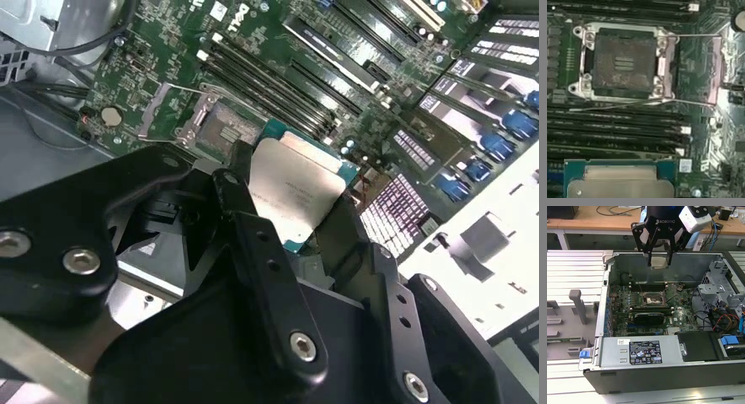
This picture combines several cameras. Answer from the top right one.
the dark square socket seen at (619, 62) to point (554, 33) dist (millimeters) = 68
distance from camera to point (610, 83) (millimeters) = 364
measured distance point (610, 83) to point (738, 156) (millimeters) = 146
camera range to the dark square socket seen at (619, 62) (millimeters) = 363
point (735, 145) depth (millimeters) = 388
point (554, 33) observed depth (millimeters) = 349
